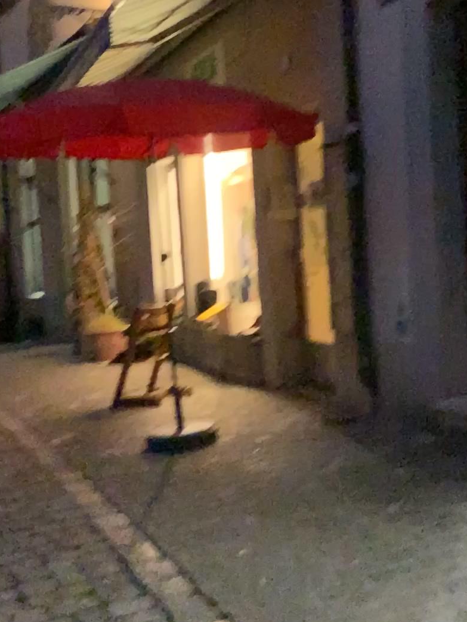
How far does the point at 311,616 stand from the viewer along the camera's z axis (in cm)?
307

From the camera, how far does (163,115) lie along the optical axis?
4848 mm

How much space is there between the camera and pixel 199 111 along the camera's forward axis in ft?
15.9

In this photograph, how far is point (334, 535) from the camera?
3.73m

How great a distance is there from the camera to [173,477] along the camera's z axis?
4799 mm

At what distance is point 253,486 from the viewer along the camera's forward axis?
4.49m
